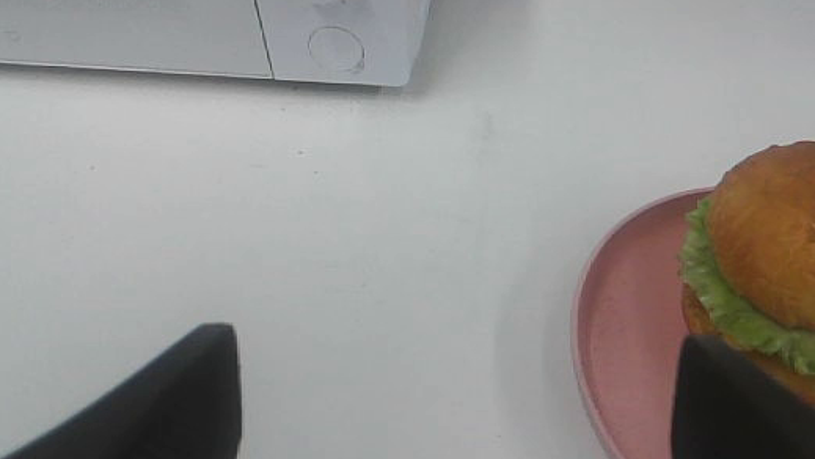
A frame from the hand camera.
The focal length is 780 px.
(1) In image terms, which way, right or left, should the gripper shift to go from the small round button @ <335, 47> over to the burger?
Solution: right
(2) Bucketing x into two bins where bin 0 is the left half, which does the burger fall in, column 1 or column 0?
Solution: column 1
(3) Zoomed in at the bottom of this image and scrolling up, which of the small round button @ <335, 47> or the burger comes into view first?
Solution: the burger
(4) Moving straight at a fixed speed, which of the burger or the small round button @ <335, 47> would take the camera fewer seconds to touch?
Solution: the burger
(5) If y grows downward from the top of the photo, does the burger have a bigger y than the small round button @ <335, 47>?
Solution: yes
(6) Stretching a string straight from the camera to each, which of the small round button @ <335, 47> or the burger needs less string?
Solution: the burger
